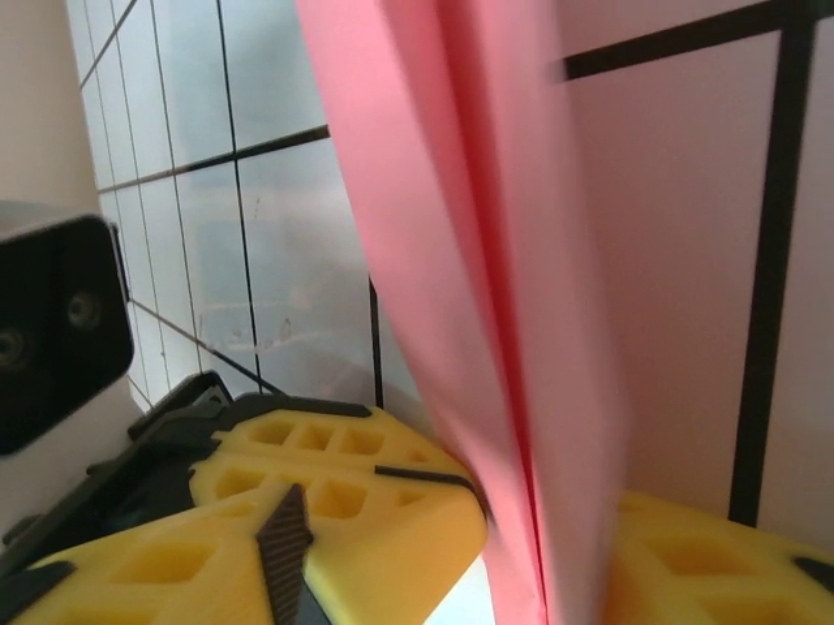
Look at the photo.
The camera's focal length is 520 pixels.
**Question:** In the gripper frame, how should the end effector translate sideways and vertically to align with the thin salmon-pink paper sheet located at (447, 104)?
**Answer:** 0.3 centimetres to the right; 6.6 centimetres up.

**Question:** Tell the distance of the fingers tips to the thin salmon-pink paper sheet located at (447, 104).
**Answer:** 7.1 centimetres.

